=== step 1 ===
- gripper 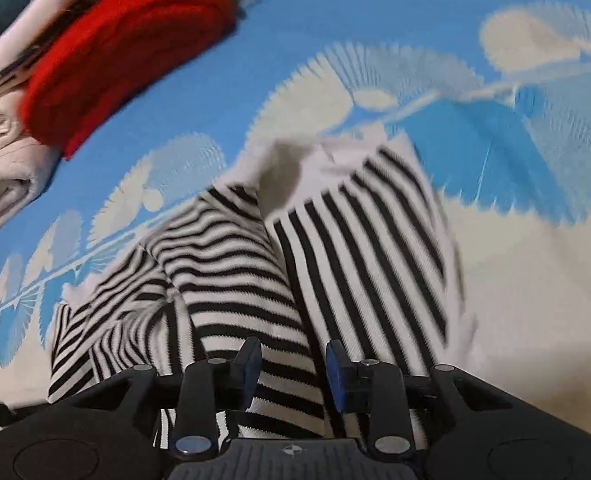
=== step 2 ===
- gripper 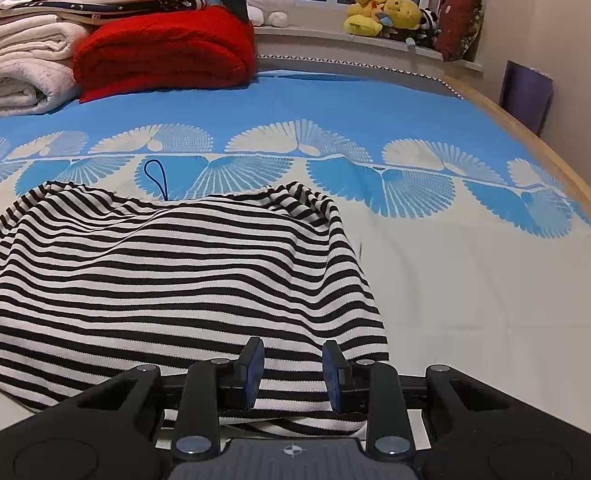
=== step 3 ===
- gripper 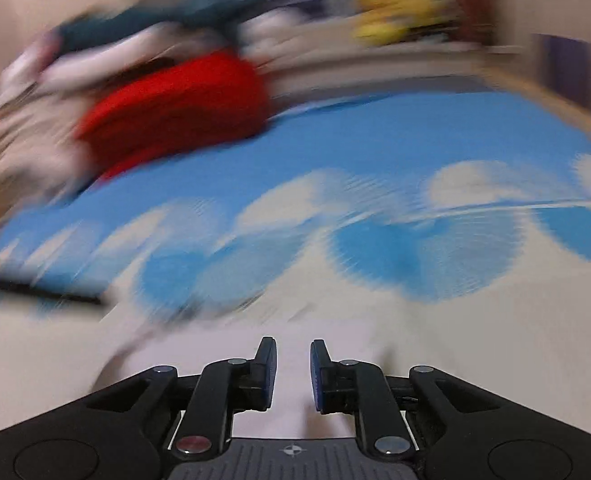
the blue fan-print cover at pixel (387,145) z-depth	641 mm.
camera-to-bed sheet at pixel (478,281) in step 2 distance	367 mm.
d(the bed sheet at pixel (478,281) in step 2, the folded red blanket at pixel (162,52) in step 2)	950 mm.
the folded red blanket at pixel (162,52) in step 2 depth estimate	800 mm.
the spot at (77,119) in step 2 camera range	748 mm.
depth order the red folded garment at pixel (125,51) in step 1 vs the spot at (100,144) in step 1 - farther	The spot at (100,144) in step 1.
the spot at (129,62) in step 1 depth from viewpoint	590 mm.
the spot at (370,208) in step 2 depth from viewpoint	467 mm.
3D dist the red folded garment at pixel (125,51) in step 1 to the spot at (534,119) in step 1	718 mm.
